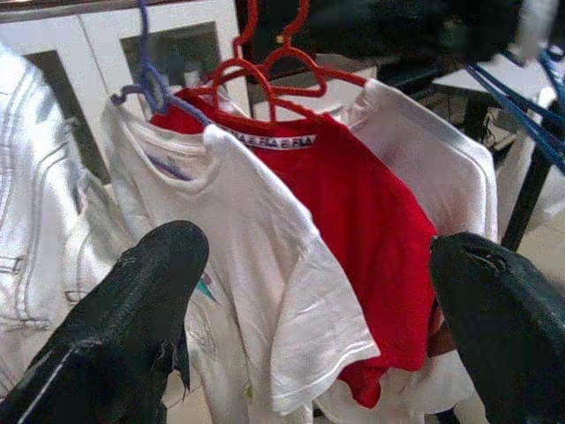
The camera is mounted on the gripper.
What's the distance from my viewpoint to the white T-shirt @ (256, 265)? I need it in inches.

About 12.9 in.

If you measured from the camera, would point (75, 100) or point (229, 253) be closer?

Point (229, 253).

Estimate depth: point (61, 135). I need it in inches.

About 9.8 in.

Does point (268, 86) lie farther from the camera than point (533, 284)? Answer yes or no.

Yes.

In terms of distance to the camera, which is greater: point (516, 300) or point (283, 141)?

Point (283, 141).

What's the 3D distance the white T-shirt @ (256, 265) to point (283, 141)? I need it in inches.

About 4.7 in.

